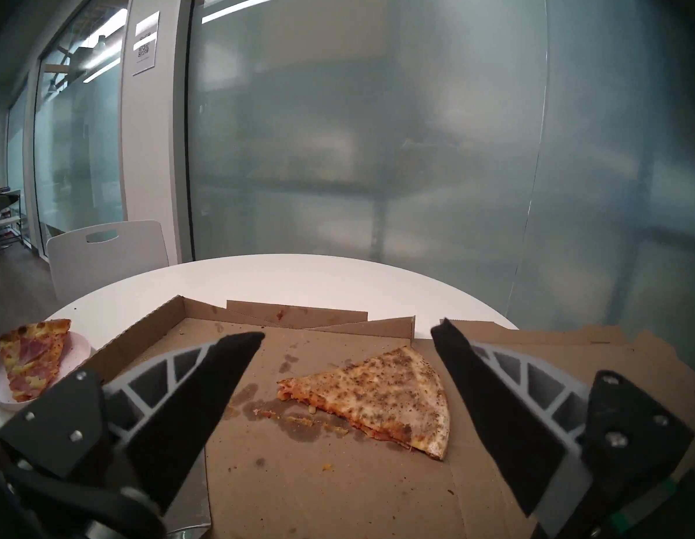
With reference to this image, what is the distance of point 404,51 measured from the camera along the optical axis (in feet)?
2.417

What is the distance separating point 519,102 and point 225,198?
1.109 meters

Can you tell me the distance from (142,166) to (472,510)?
5.595 ft

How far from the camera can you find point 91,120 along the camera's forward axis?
1.597 m

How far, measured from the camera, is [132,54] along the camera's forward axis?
1.116m

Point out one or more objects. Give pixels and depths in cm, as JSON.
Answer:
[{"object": "pale speckled slice", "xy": [384, 394], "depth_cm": 32.6}]

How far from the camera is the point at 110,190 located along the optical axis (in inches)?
65.78

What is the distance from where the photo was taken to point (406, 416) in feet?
0.966

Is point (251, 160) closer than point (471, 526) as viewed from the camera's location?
No

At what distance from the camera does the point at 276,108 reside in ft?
3.133

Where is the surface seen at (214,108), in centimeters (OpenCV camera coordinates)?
(-54.4, -65.6, 106.6)

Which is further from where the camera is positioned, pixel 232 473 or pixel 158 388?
pixel 232 473

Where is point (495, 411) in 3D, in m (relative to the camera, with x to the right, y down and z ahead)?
(0.041, 0.039, 0.073)

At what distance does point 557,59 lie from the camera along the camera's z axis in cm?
57.8

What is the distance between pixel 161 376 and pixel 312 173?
38.20 inches

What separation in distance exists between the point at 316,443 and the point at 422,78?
2.917ft

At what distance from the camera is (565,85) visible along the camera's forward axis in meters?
0.592

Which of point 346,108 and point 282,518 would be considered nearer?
point 282,518
